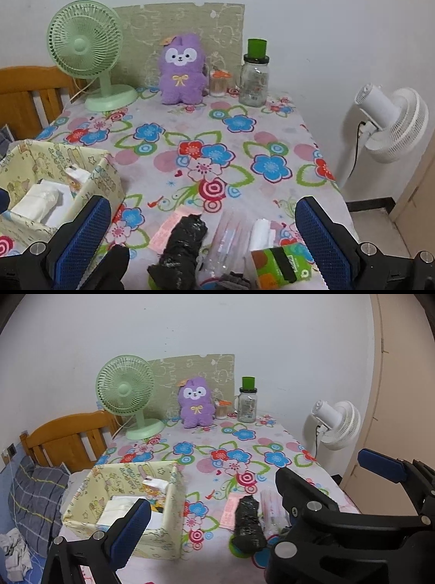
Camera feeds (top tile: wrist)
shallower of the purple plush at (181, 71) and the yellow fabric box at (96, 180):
The yellow fabric box.
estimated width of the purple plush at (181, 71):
13 cm.
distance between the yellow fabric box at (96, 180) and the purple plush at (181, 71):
44 cm.
